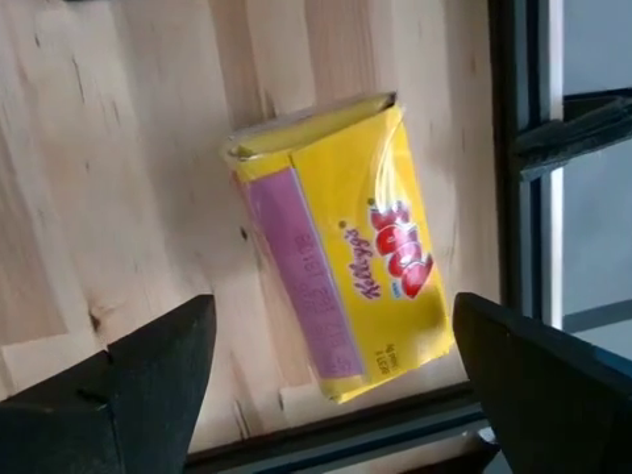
### Work out how far the black frame rail located at 514,157 is from the camera's viewpoint. Tell me briefly.
About 22.7 centimetres.

### Estimate how far from the lens the spot at pixel 58,346 is. Tell me briefly.
The spot at pixel 58,346 sits about 21.3 centimetres away.

### Where along the depth axis is the spot at pixel 198,282, counting from the camera? Tell me briefly.
It's roughly 22.2 centimetres from the lens.

### Distance of the spot at pixel 3,302 from the lens? Tell me briefly.
It's 20.3 centimetres away.

### Guess how far the spot at pixel 23,58 is from the lens. Tell me briefly.
Maybe 18.3 centimetres.

### Distance of the spot at pixel 253,260 from the lens? Tell me briefly.
Depth: 22.6 centimetres.

### Tell me the distance between the camera and the spot at pixel 620,136. Tell me briefly.
I'd estimate 20.9 centimetres.

### distance the spot at pixel 196,249 and the black frame rail located at 514,157
Tell me briefly.
About 17.2 centimetres apart.

